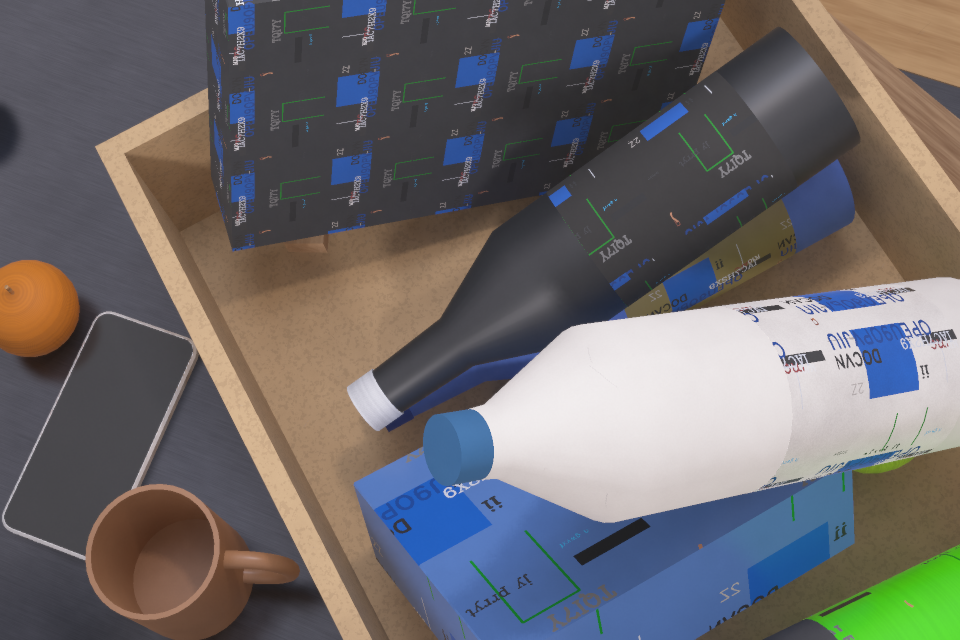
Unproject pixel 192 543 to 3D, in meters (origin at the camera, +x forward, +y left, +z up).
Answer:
(0.944, 0.172, -0.134)

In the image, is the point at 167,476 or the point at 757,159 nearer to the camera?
the point at 757,159

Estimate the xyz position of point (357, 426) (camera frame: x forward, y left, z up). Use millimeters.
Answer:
(958, 74, -65)

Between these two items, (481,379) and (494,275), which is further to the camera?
(481,379)

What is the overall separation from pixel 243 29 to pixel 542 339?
0.22 metres

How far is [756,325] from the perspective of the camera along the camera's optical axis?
71.2cm

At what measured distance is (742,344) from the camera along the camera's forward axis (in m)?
0.70

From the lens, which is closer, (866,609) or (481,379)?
(866,609)

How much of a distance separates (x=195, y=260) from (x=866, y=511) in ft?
1.45

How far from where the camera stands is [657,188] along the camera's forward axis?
0.81m

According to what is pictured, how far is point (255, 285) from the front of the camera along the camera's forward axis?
0.99m

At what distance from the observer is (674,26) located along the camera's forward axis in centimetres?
86.6

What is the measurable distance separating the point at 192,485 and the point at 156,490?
0.08m

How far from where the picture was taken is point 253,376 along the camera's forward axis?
0.97 metres

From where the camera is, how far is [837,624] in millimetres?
793

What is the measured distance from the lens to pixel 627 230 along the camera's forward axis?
0.81m

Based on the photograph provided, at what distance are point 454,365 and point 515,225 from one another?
8.3 centimetres
